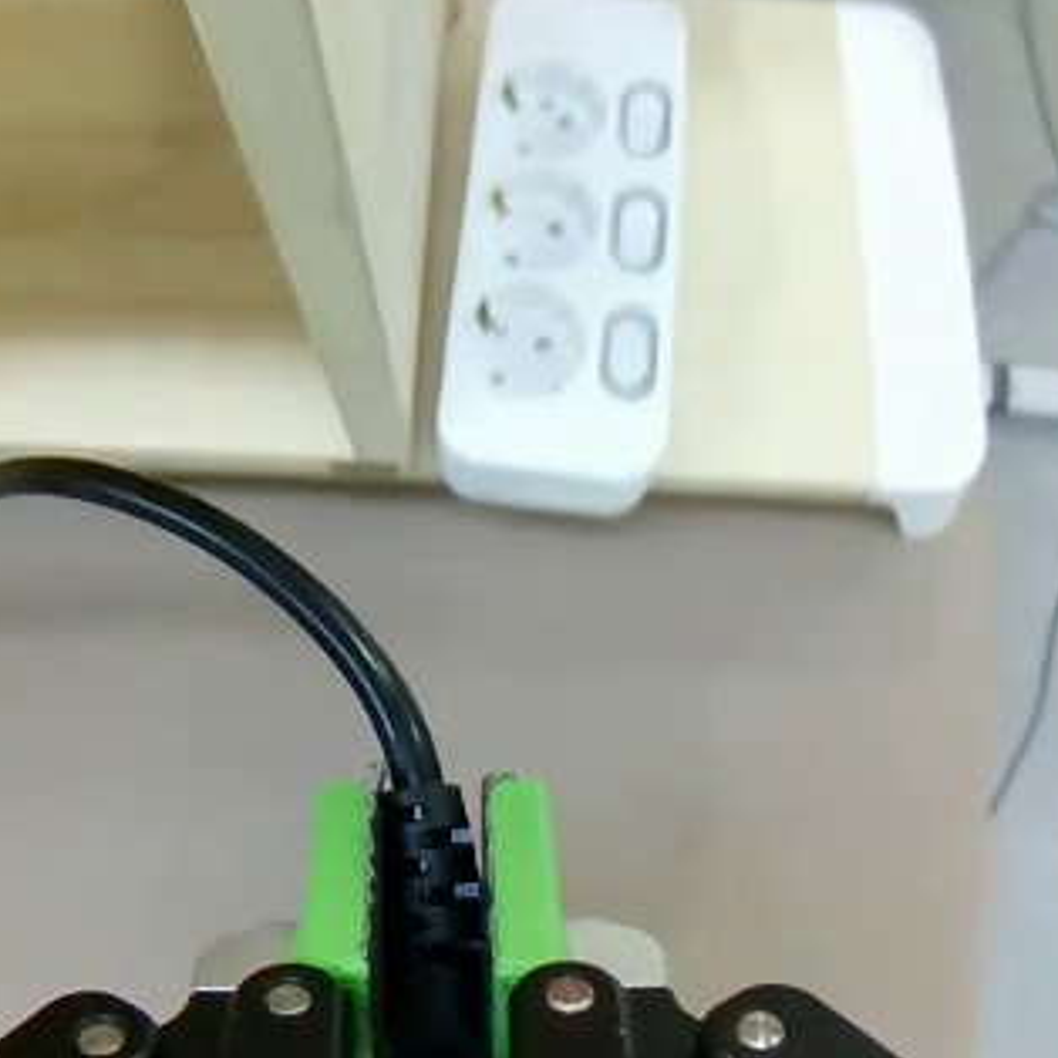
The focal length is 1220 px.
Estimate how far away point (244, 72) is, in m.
0.180
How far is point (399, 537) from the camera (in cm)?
44.7
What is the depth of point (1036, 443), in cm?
133.5
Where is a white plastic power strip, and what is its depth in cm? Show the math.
Location: (557, 355)
Edges: (466, 214), (677, 229)
Size in the image = √((677 − 466)² + (229 − 214)²) = 212 px
Physical size ≈ 6.8 cm
Distance from the camera = focal length × physical size / size in the image = 1220 × 6.8 / 212 = 39.1 cm
